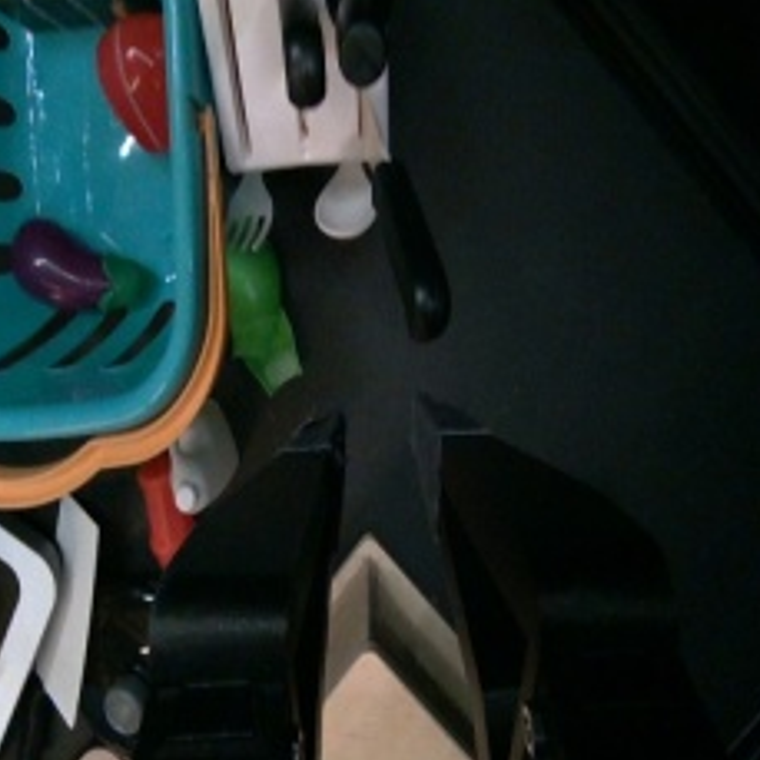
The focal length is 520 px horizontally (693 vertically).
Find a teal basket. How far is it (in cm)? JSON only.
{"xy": [21, 121], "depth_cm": 30.3}
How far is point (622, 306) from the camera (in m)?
0.32
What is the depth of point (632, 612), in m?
0.07
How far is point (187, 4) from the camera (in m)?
0.18
